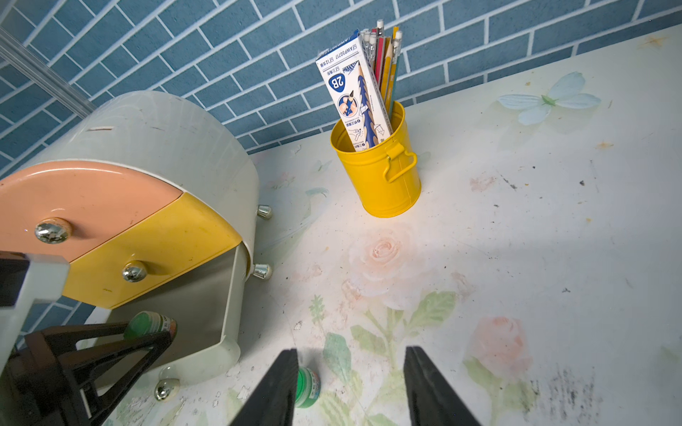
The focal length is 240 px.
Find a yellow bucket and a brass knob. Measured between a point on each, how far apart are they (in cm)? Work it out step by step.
Yellow bucket: at (380, 169), depth ≈ 28.4 cm
Brass knob: at (60, 228), depth ≈ 22.2 cm
Offset in the image plane ≈ 31.4 cm
Depth offset = 28.4 - 22.2 = 6.2 cm
Total distance = √(offset in the image plane² + depth offset²) = √(31.4² + 6.2²) = 32.0 cm
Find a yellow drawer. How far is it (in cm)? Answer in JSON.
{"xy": [183, 235], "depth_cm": 26.8}
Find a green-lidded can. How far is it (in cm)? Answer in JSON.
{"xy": [309, 379], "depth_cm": 24.4}
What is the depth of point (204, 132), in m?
0.313
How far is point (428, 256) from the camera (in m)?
0.292
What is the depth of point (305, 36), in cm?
44.4
